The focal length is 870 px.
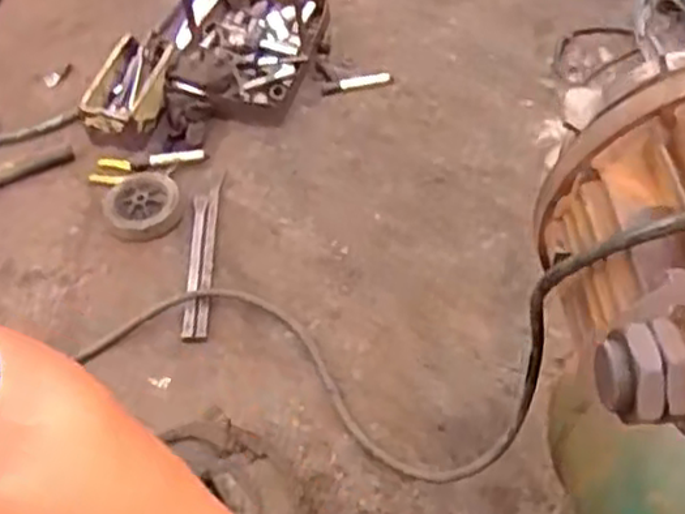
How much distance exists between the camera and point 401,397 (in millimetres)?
1166

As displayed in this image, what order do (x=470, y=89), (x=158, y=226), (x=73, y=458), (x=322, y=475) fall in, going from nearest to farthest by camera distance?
(x=73, y=458) < (x=322, y=475) < (x=158, y=226) < (x=470, y=89)

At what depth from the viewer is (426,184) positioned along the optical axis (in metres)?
1.390

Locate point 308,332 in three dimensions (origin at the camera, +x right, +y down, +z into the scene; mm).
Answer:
(-48, 107, 1238)

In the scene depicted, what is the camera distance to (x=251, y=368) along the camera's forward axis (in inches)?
48.26

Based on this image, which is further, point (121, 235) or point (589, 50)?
point (589, 50)

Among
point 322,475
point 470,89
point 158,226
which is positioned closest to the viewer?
point 322,475

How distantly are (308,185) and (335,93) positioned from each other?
9.27 inches

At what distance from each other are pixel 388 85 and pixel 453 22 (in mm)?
246

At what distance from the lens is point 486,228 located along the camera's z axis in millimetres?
1343

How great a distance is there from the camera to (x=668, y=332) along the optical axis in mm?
405

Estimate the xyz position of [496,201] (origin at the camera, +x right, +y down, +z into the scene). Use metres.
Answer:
(0.247, -0.089, 1.385)

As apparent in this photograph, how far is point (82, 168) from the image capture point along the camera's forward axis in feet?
4.906

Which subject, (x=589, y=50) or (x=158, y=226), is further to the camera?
(x=589, y=50)

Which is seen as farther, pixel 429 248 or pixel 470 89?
pixel 470 89

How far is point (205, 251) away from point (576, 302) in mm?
726

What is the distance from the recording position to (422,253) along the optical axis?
1.312 metres

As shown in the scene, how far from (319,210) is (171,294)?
0.268 meters

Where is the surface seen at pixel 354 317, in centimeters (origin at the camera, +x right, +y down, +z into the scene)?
(1.7, 8.8, 125.8)

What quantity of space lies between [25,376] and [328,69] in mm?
1248

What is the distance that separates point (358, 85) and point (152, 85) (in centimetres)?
36.7

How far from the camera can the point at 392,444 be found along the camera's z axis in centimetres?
110.9

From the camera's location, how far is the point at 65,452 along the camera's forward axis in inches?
16.85
